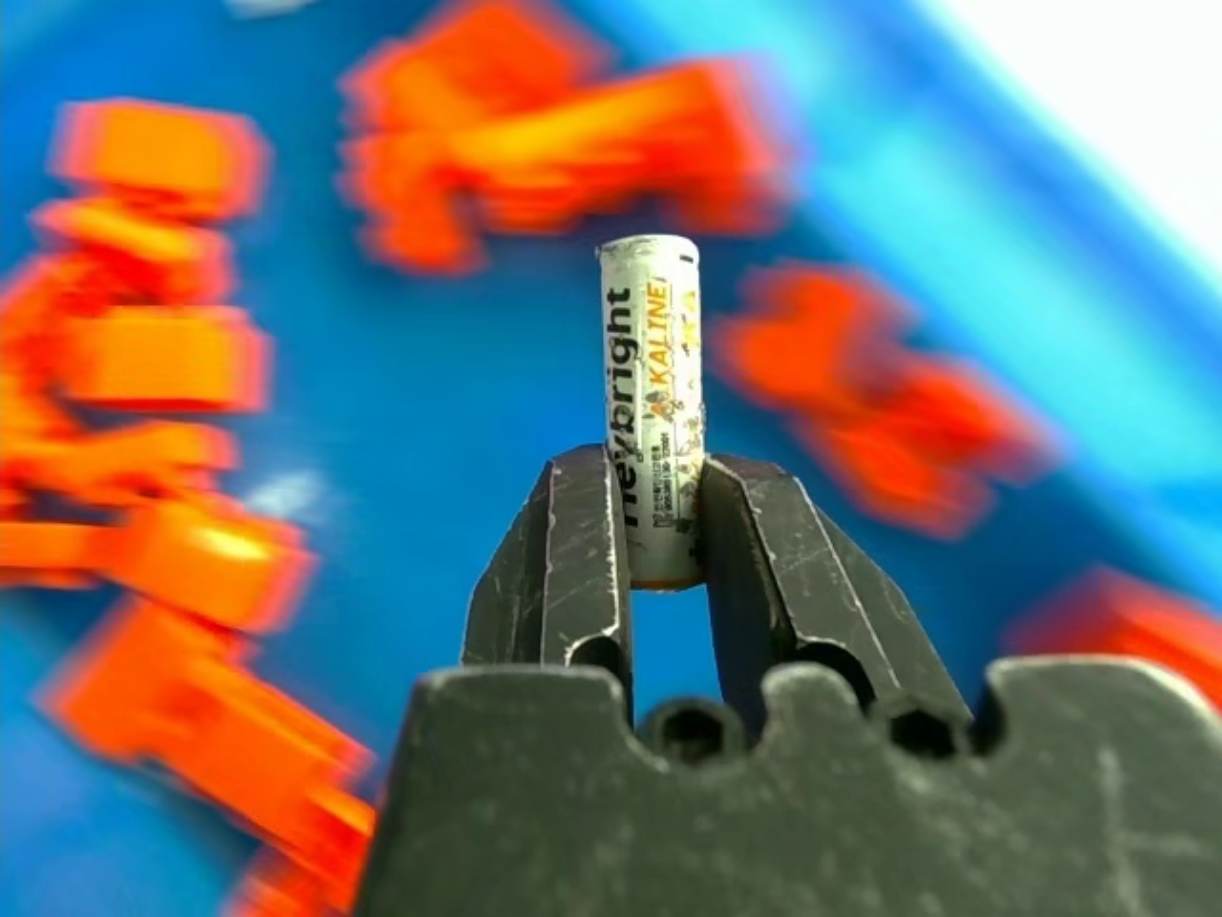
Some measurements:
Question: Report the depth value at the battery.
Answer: About 9.9 cm.

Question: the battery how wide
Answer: Something like 1.2 cm.

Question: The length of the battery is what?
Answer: I make the battery about 4.6 cm.

